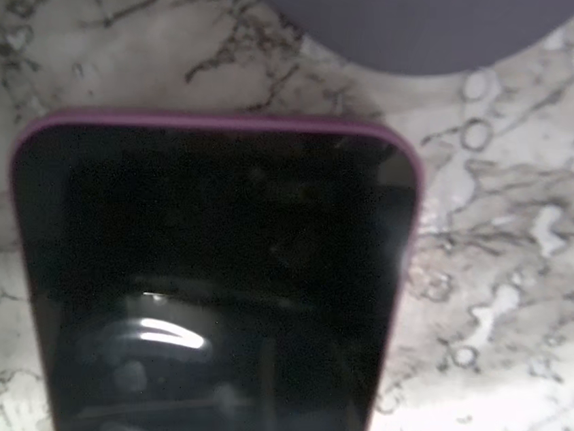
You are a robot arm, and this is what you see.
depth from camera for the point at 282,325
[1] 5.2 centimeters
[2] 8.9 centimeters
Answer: 2
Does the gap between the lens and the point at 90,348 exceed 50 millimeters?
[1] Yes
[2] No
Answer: 1
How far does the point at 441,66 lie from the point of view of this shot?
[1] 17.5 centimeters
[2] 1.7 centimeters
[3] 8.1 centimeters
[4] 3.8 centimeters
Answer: 3
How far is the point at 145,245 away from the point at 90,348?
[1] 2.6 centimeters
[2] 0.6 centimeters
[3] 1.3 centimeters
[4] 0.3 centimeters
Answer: 1
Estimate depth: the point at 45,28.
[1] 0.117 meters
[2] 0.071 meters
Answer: 2
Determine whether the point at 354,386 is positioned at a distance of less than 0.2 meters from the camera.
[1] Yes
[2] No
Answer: 1
